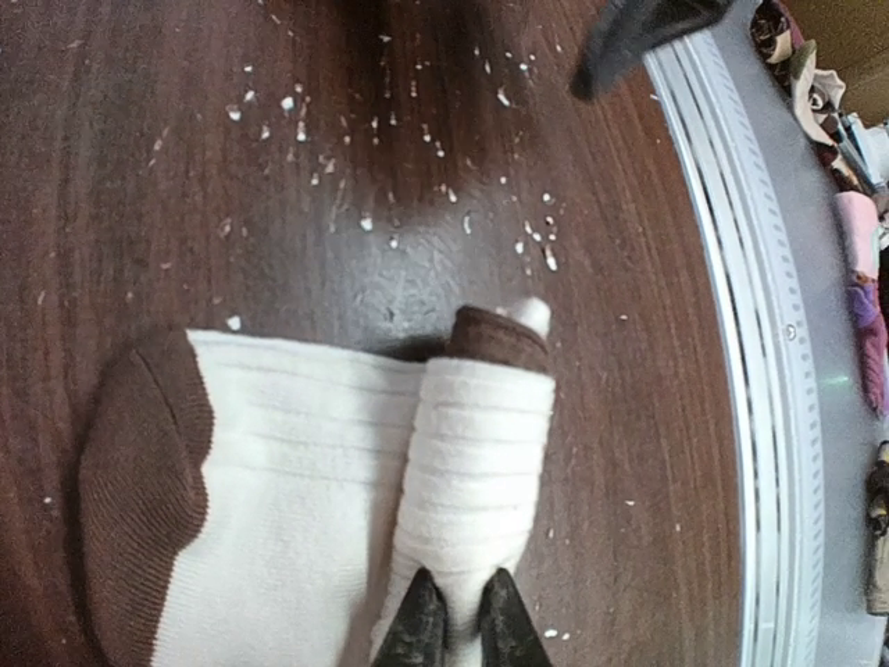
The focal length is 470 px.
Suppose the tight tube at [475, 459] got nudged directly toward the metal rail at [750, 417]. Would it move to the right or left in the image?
Right
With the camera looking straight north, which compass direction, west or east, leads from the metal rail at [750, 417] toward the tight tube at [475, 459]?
West
